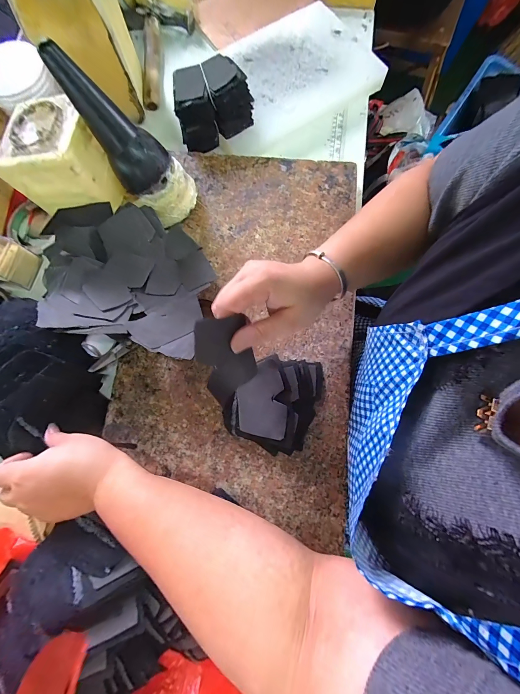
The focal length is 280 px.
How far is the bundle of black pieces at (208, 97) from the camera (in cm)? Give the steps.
Opposite edges: (213, 56), (213, 150)
True size ≈ 14.0 cm
Size in pixels = 150 - 56 = 94 px
Distance = focal length * true size / size in pixels = 280 * 14.0 / 94 = 41.7 cm
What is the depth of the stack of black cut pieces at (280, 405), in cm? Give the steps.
Opposite edges: (304, 360), (268, 452)
True size ≈ 11.8 cm
Size in pixels = sqrt((304 - 268)^2 + (452 - 360)^2) = 99 px
Distance = focal length * true size / size in pixels = 280 * 11.8 / 99 = 33.4 cm
